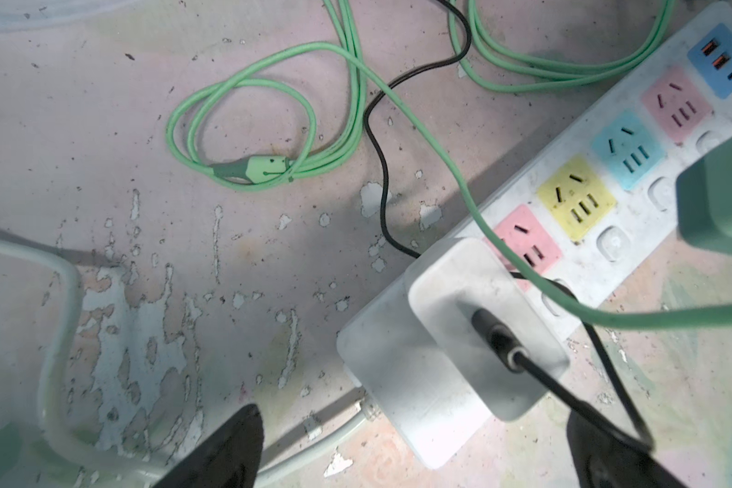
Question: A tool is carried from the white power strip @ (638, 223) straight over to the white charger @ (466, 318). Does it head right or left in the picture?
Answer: left

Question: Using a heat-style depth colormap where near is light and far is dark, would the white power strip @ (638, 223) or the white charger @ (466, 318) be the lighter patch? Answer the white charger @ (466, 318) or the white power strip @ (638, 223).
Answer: the white charger

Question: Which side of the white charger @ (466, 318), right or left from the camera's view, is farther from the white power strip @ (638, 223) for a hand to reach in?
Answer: left

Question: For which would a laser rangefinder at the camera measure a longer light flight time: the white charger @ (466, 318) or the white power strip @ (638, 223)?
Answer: the white power strip

